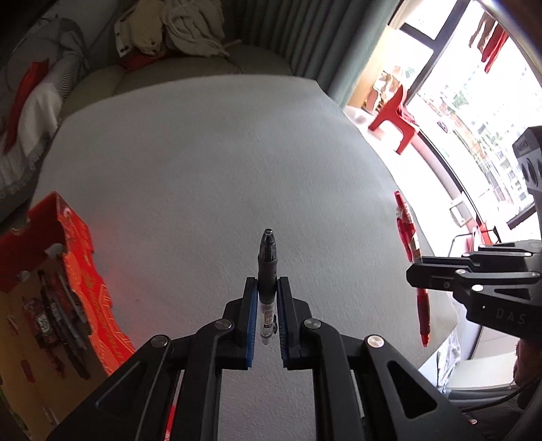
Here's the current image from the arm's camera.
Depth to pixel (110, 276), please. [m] 0.200 meters
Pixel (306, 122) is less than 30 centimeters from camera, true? No
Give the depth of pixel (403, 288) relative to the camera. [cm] 28.1 centimeters
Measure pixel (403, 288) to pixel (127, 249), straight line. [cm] 41.2 centimeters
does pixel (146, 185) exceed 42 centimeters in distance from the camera No
